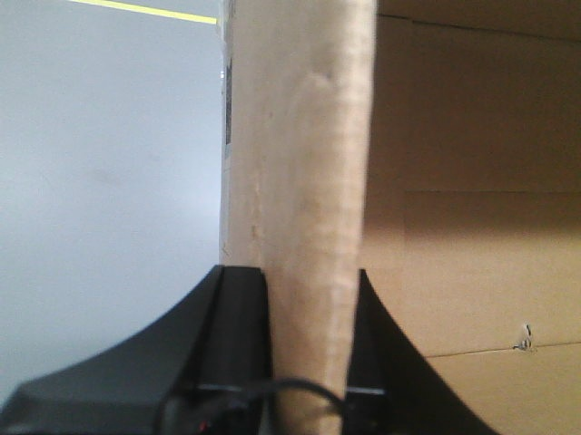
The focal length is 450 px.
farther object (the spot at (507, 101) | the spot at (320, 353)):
The spot at (507, 101)
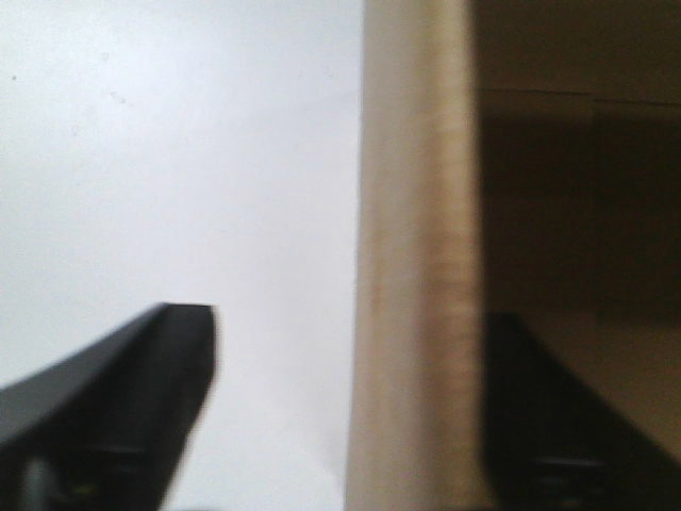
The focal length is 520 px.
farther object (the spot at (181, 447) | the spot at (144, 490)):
The spot at (181, 447)
